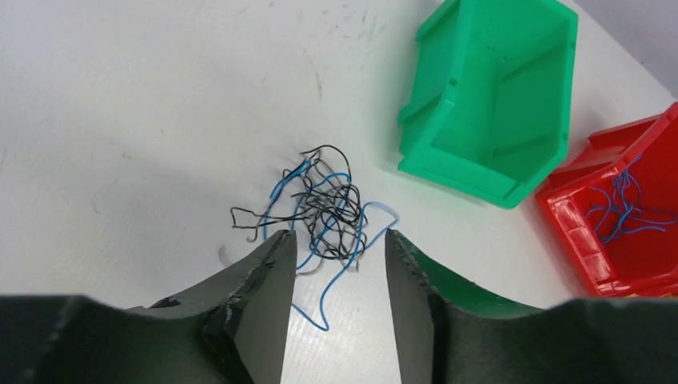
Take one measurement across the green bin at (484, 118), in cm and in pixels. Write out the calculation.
True span ≈ 12.9 cm
Edge pixels: (412, 94), (569, 107)
Span in the image = sqrt((569 - 412)^2 + (107 - 94)^2) = 158 px
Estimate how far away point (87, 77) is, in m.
0.235
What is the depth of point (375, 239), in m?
0.298
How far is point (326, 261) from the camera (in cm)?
28.0
